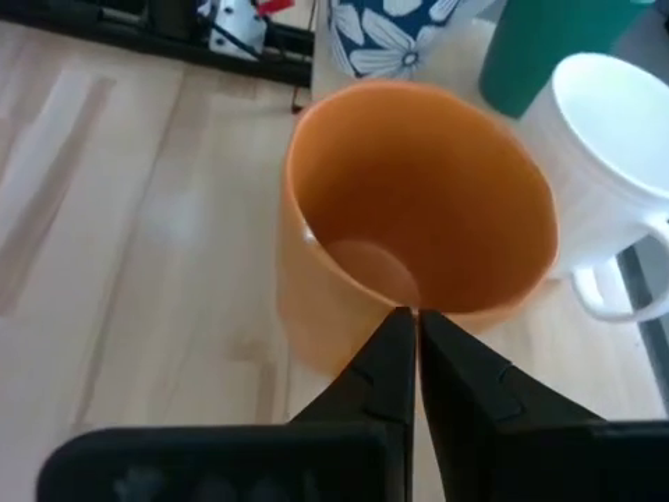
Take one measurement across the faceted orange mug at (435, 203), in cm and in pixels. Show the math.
Real size ≈ 8.5 cm
Edges: (279, 247), (540, 174)
Size in the image = √((540 - 279)² + (247 - 174)²) = 271 px
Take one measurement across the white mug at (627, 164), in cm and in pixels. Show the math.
Real size ≈ 12.5 cm
Edges: (607, 56), (655, 316)
Size in the image = √((655 - 607)² + (316 - 56)²) = 264 px
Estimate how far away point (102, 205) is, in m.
0.35
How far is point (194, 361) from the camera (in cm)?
31.8
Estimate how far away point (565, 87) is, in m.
0.19
